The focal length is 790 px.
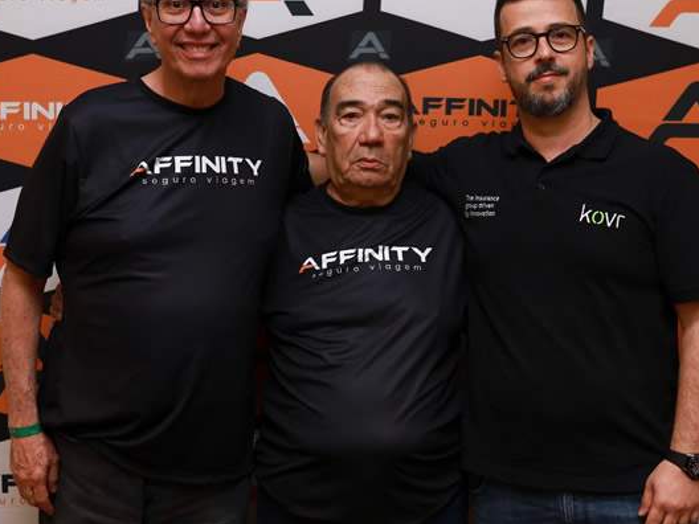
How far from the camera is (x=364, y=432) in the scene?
1427mm

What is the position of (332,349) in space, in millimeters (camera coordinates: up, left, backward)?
(-164, 30, -1479)

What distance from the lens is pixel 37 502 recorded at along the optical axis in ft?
5.09

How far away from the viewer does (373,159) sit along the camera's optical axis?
150cm

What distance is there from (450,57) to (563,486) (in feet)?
3.21

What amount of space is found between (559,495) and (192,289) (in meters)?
0.78

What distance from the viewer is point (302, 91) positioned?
184 centimetres

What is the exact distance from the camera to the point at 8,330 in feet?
5.03

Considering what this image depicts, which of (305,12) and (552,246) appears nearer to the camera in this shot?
(552,246)

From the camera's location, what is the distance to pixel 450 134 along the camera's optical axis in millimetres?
1846

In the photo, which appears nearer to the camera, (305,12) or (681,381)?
(681,381)

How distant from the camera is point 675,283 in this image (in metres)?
1.41

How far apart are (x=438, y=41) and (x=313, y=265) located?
25.8 inches

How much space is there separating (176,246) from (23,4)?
0.82 meters

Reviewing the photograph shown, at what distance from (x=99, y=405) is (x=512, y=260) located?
2.67 feet

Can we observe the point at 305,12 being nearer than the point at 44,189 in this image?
No

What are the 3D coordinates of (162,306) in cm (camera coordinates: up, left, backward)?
(-8, 34, -144)

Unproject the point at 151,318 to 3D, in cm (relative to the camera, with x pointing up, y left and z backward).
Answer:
(-10, 36, -145)

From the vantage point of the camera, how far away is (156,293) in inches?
57.0

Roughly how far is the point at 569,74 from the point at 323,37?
612mm

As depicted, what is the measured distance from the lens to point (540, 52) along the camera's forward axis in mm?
1500
